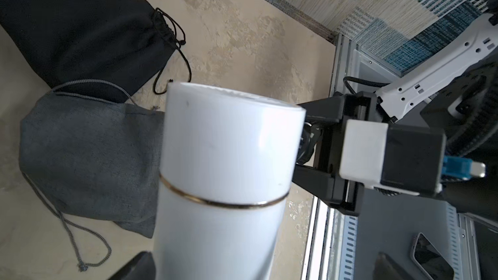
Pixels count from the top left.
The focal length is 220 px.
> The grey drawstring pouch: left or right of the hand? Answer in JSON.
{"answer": "left"}
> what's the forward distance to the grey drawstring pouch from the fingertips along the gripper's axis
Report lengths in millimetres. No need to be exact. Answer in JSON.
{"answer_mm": 216}
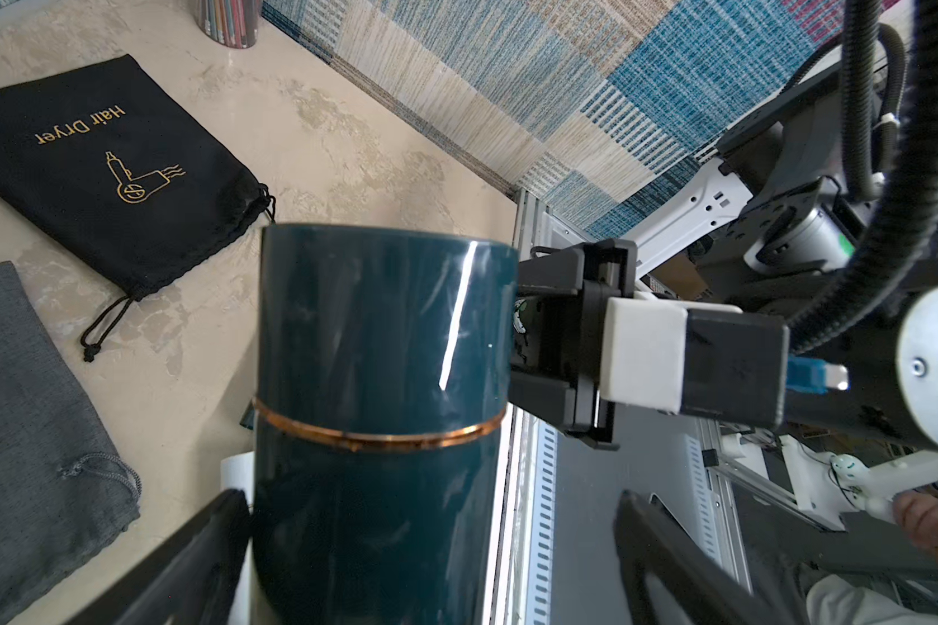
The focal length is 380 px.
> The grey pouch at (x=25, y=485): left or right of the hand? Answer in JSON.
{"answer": "left"}
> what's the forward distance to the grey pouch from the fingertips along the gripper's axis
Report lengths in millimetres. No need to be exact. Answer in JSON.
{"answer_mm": 132}
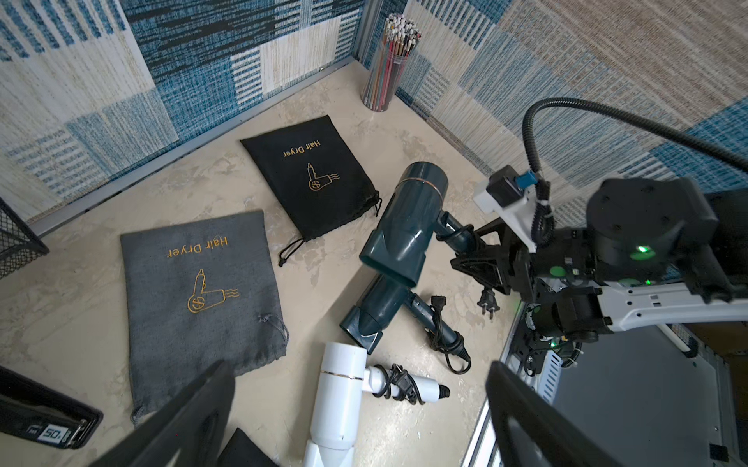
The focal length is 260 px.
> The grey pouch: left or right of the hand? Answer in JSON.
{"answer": "left"}
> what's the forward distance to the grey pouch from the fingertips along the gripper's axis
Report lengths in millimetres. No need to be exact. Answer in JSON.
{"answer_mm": 248}
